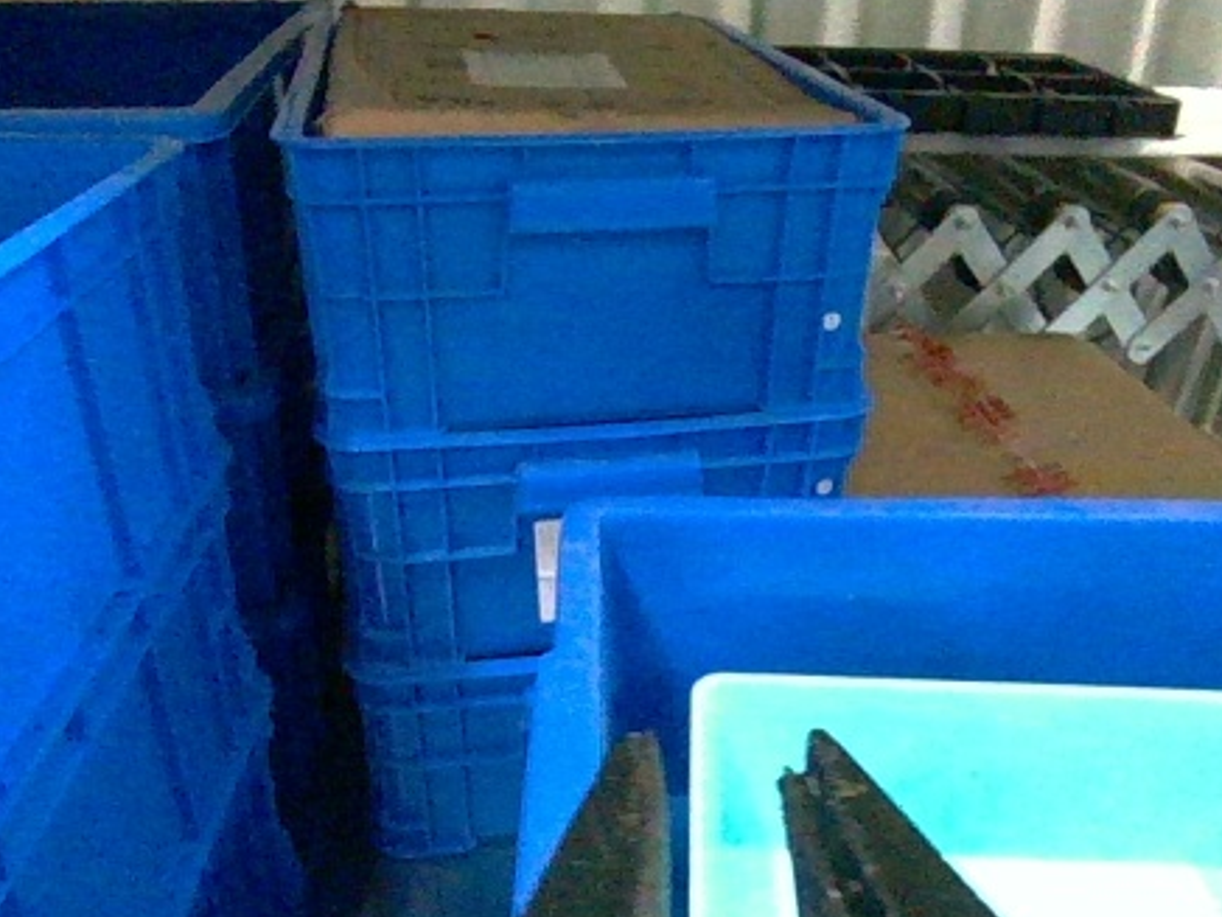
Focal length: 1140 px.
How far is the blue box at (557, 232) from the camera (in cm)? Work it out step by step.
Real span ≈ 29.5 cm
Edge pixels: (301, 234), (873, 230)
Span in the image = √((873 − 301)² + (234 − 230)²) = 572 px
Distance = focal length × real span ÷ span in the image = 1140 × 29.5 ÷ 572 = 58.8 cm
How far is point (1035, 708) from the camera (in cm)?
48.7
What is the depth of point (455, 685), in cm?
67.9
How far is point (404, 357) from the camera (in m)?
0.588
